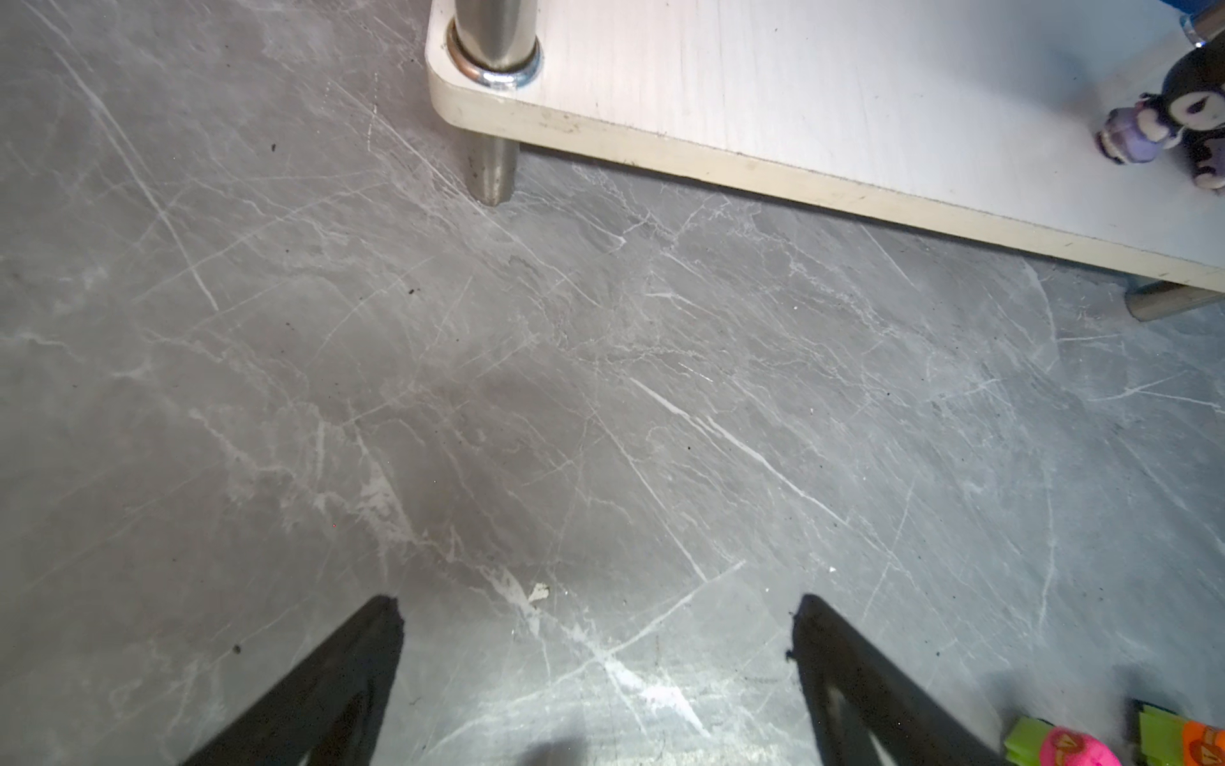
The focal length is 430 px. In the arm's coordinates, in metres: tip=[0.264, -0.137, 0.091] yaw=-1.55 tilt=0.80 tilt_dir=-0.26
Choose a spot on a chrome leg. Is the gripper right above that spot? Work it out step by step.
Chrome leg: pixel (491, 36)
Spot straight below the gripper: (543, 573)
Error right in the picture: about -0.033 m
Error up in the picture: about 0.151 m
Picture right, in the arm's axes = (cos(yaw), sin(yaw)) = (cos(-1.55), sin(-1.55)) = (0.021, -1.000)
Picture up, in the arm's axes = (-sin(yaw), cos(yaw)) = (1.000, 0.021)
Move = error right * picture right + error up * picture up = -0.033 * (0.021, -1.000) + 0.151 * (1.000, 0.021) = (0.150, 0.036) m
New position = tip + move = (0.264, -0.137) + (0.150, 0.036) = (0.414, -0.101) m
Length of the move = sqrt(0.150^2 + 0.036^2) = 0.154 m
Lined up (within 0.02 m)? 0.154 >= 0.02, so no
